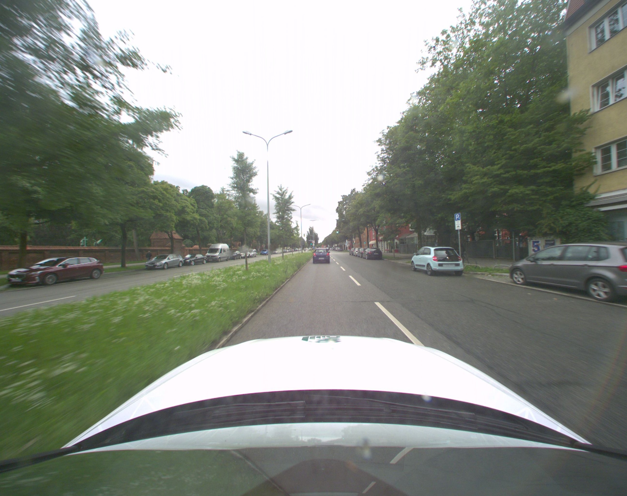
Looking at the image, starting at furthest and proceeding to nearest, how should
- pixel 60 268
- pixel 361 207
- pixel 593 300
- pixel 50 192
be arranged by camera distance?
1. pixel 361 207
2. pixel 60 268
3. pixel 593 300
4. pixel 50 192

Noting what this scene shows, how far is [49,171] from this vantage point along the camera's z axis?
3272mm

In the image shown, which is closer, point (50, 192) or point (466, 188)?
point (50, 192)

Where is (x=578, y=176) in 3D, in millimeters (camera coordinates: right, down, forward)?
(13849, -3680, 12489)

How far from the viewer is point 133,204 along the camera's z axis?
3.89m

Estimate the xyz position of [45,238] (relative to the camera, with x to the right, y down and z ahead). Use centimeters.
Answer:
(-5982, -178, 5144)

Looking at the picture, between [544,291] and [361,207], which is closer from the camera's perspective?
[544,291]

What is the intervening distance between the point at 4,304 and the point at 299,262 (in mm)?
13576

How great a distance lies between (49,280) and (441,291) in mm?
20289

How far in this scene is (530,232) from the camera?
14.4 metres

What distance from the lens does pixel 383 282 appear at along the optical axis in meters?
9.95

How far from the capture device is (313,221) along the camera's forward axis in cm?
7850

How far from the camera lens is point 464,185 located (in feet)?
48.1

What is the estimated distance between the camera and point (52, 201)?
3.58m

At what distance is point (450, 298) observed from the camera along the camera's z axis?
272 inches

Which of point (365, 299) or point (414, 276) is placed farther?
point (414, 276)

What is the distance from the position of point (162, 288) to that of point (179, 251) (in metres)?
42.1

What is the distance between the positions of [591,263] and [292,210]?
69.0 feet

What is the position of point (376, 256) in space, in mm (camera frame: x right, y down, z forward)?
(7052, 1178, 28170)

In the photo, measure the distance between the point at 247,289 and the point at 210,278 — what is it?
92.0 inches

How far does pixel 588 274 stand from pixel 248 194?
12.7m

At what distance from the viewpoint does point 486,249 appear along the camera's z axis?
64.0ft

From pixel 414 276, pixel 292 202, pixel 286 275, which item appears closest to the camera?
pixel 286 275
